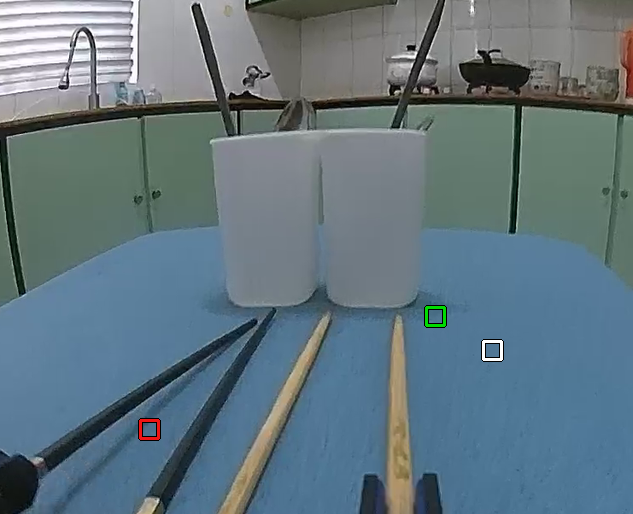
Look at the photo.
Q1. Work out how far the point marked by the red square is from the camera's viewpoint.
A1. around 8.8 in

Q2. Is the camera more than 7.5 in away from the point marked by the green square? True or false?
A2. true

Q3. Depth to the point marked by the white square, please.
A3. around 11.3 in

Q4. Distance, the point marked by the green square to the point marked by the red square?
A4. around 7.9 in

